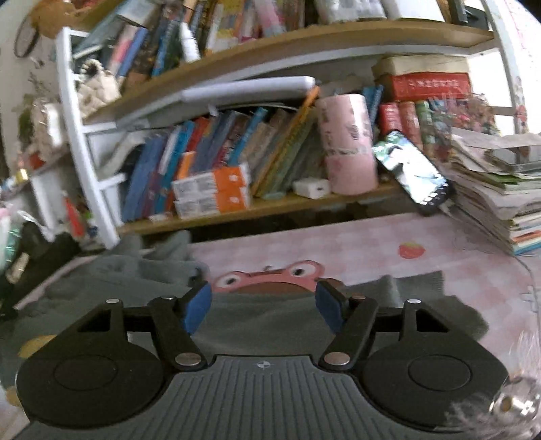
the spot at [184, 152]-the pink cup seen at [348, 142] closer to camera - the pink cup seen at [348, 142]
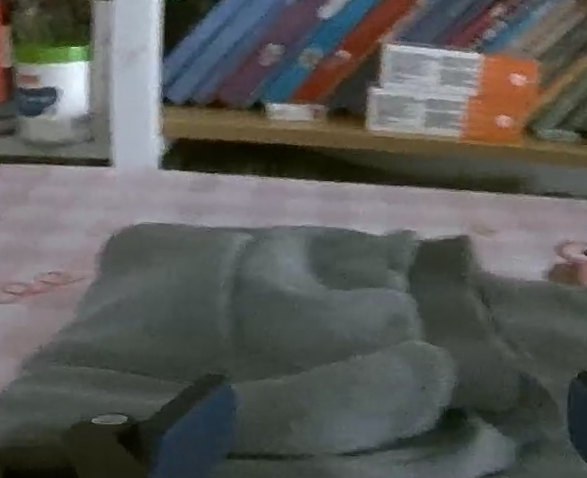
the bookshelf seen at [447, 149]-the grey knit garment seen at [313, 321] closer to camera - the grey knit garment
